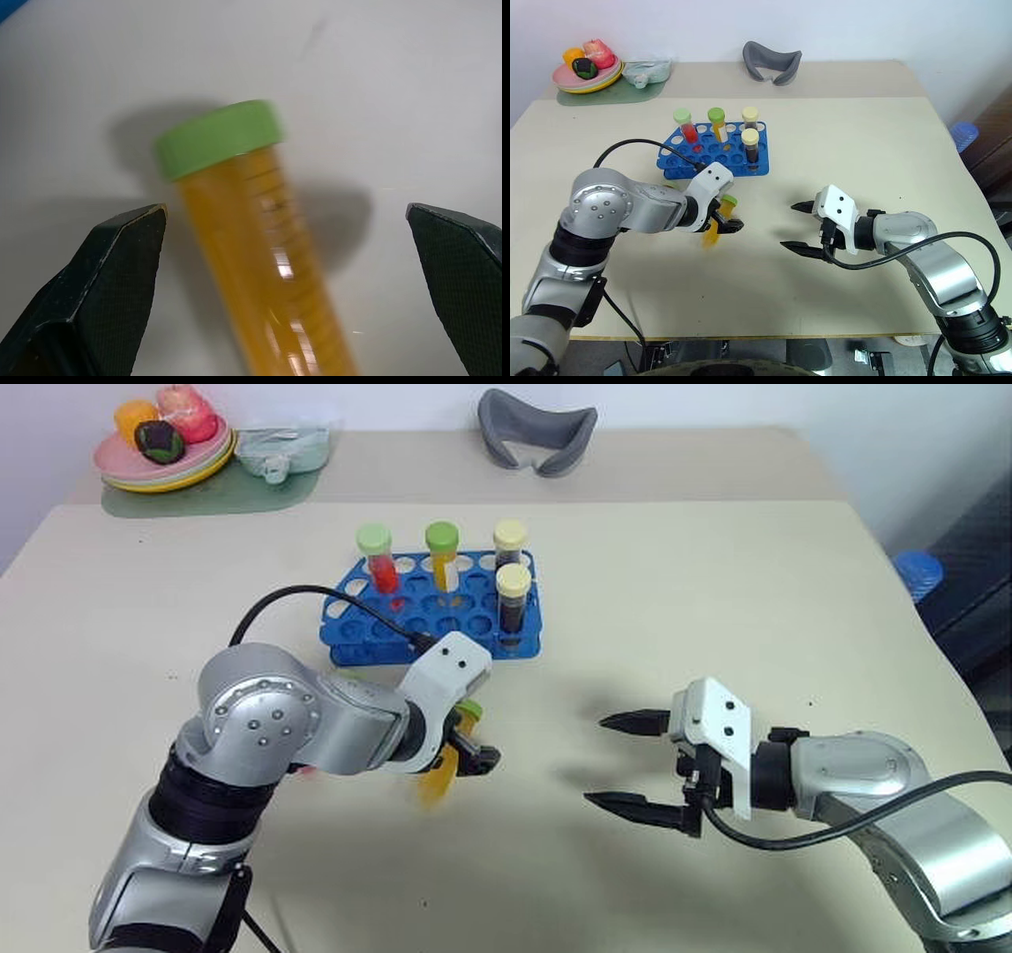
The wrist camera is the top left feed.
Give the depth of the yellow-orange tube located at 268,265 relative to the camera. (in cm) 10 cm
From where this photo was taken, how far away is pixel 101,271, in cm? 6 cm
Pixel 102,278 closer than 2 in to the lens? nope
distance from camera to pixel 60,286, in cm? 6 cm
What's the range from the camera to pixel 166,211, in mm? 107 mm
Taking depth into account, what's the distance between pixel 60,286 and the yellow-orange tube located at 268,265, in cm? 5 cm
